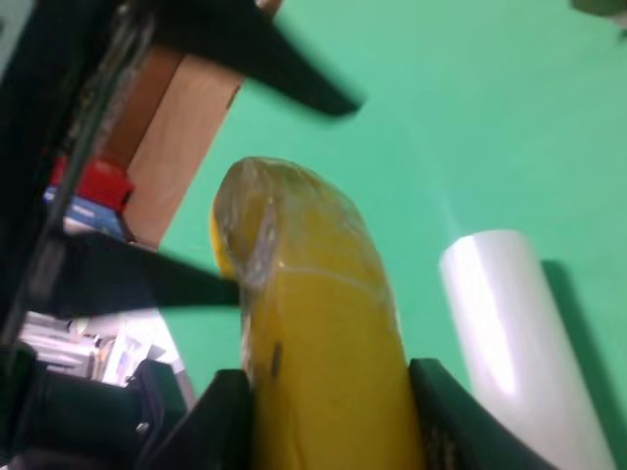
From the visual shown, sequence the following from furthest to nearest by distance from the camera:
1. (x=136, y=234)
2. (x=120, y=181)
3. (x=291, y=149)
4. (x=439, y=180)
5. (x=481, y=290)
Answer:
(x=120, y=181) > (x=136, y=234) > (x=291, y=149) > (x=439, y=180) > (x=481, y=290)

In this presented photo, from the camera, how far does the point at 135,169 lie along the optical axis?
12.072 feet

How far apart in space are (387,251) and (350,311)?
300 mm

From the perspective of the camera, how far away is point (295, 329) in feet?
0.33

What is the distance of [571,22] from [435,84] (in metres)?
0.10

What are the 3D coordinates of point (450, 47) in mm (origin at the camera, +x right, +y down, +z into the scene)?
(100, -139, 430)

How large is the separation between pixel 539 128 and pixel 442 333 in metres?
0.13

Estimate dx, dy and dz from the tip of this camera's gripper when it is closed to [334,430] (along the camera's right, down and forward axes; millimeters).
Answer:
(-1, -1, -28)

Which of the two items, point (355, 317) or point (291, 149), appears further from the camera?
point (291, 149)

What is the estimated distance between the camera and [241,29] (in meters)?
0.16

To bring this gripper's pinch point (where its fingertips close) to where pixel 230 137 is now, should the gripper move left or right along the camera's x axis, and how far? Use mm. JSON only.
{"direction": "left", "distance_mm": 98}

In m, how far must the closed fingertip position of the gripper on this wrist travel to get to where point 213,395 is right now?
0.03

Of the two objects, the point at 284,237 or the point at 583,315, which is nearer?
the point at 284,237

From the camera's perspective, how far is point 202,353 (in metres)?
0.57

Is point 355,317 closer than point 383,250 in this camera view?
Yes

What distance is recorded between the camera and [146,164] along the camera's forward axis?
3571 millimetres

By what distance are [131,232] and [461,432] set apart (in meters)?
3.43

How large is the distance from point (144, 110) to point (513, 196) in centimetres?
374.0

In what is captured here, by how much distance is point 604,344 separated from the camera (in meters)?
0.27

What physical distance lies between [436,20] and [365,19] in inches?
3.96

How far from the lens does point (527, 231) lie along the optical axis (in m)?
0.32

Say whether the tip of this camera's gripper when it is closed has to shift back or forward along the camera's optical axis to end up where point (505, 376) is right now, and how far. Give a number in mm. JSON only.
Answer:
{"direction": "forward", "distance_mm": 132}

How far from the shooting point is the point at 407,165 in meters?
0.42

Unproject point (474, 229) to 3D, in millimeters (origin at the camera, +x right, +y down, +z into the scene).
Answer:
(97, -6, 350)

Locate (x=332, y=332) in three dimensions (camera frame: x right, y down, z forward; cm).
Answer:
(0.4, 1.6, 10.0)

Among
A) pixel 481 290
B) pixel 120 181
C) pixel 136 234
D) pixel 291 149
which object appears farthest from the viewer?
pixel 120 181

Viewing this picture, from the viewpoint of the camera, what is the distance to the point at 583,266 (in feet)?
0.95
